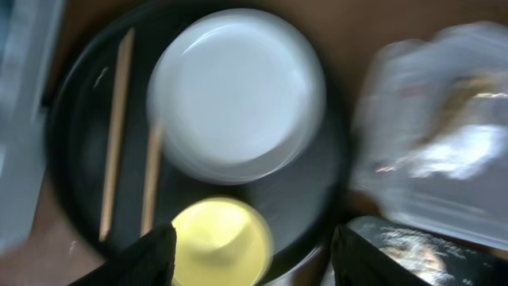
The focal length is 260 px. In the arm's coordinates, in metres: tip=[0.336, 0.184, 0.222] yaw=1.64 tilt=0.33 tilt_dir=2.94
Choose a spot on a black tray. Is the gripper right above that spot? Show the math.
Black tray: pixel (297, 195)
Spot straight below the gripper: (236, 150)
Gap right in the picture ≈ 0.080 m
Gap up in the picture ≈ -0.061 m
Picture right, in the arm's axes = (cos(yaw), sin(yaw)) = (cos(1.64), sin(1.64)) = (-0.069, 0.998)
Picture up, in the arm's axes = (-sin(yaw), cos(yaw)) = (-0.998, -0.069)
Move = gap right * picture right + gap up * picture up = 0.080 * (-0.069, 0.998) + (-0.061) * (-0.998, -0.069) = (0.055, 0.084) m
New position = tip + move = (0.336, 0.184) + (0.055, 0.084) = (0.391, 0.268) m
Distance to move = sqrt(0.055^2 + 0.084^2) = 0.100 m
Lined up (within 0.02 m)? 0.100 >= 0.02, so no
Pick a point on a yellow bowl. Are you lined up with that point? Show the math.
Yellow bowl: pixel (225, 245)
Spot straight below the gripper: (236, 150)
Gap right in the picture ≈ -0.014 m
Gap up in the picture ≈ -0.113 m
Picture right, in the arm's axes = (cos(yaw), sin(yaw)) = (cos(1.64), sin(1.64)) = (-0.069, 0.998)
Picture up, in the arm's axes = (-sin(yaw), cos(yaw)) = (-0.998, -0.069)
Move = gap right * picture right + gap up * picture up = -0.014 * (-0.069, 0.998) + (-0.113) * (-0.998, -0.069) = (0.114, -0.006) m
New position = tip + move = (0.336, 0.184) + (0.114, -0.006) = (0.450, 0.178) m
Distance to move = sqrt(0.114^2 + (-0.006)^2) = 0.114 m
Lined up (within 0.02 m)? 0.114 >= 0.02, so no
